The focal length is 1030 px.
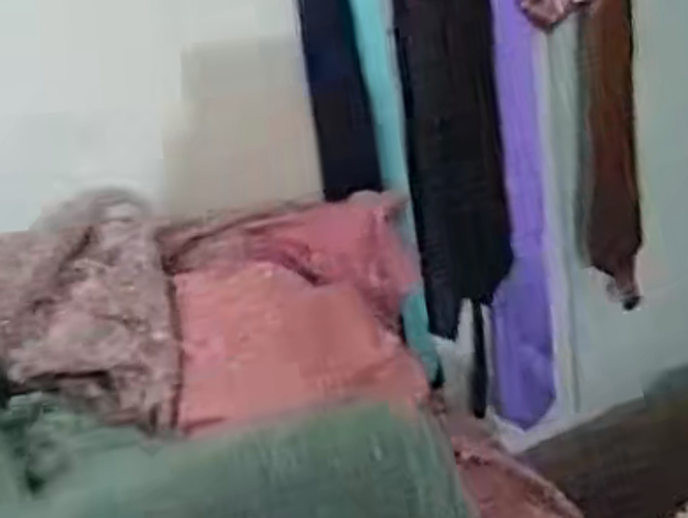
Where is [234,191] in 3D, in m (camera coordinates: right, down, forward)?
(-0.110, -0.070, 1.052)

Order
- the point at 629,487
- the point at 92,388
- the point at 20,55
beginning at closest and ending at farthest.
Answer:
the point at 92,388 → the point at 20,55 → the point at 629,487

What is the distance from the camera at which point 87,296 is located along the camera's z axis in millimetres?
823

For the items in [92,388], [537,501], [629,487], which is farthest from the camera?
[629,487]

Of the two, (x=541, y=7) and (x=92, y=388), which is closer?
(x=92, y=388)

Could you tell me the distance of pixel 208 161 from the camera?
105.2 cm

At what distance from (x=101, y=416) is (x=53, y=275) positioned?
12.1 centimetres

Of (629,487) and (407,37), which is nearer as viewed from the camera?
(407,37)

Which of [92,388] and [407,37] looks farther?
[407,37]

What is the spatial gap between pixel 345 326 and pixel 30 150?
15.35 inches

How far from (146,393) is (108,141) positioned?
333 millimetres

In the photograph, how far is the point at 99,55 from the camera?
103.4 cm

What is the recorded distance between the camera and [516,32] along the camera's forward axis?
38.12 inches

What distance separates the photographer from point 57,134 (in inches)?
40.34

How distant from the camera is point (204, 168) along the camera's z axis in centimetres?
105.1

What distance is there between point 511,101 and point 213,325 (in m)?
0.390

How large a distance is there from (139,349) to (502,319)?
1.613ft

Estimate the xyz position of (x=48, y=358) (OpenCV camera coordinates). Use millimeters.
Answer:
(-217, 71, 789)

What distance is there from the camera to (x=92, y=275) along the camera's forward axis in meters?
0.833

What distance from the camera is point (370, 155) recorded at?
0.957m

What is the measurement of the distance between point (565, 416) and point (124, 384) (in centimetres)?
65.3

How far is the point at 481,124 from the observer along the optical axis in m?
1.017

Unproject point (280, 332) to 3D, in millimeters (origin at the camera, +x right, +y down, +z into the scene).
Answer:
(-49, 56, 826)
